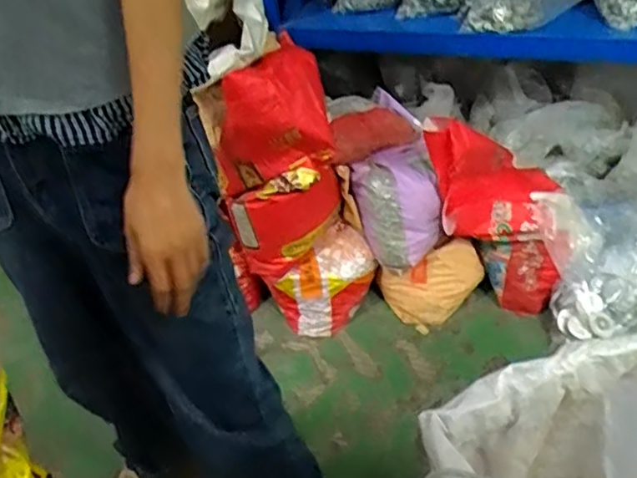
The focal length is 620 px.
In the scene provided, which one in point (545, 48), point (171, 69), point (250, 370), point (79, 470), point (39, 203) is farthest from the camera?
point (545, 48)

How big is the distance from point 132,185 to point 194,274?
0.362 feet

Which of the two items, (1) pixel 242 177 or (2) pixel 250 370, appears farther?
(1) pixel 242 177

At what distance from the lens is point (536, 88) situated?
1.60 meters

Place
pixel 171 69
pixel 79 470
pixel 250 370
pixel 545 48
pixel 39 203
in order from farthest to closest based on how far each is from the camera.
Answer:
pixel 545 48, pixel 79 470, pixel 250 370, pixel 39 203, pixel 171 69

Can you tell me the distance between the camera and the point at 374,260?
151.3cm

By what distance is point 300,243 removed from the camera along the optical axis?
1.47 meters

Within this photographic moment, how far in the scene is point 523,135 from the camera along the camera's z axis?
1613 millimetres

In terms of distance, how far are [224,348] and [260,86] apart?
611 millimetres

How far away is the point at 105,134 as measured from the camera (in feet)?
2.05

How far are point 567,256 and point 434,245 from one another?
0.30 metres

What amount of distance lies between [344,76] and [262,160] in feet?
1.51

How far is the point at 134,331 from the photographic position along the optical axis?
30.01 inches

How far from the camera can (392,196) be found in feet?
4.61

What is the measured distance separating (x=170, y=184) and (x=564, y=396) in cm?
47.9

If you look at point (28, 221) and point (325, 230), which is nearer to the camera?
point (28, 221)

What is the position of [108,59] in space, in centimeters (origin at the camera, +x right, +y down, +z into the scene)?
(-22.8, -19.5, 67.8)

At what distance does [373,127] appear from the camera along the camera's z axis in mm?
1540

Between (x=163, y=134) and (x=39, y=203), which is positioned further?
(x=39, y=203)

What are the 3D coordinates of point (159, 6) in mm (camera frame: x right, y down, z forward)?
(-133, -194, 520)

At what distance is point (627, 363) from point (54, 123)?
2.093 feet

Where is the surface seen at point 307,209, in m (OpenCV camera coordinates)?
(-0.025, -0.069, 1.442)

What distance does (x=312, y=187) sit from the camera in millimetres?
1403
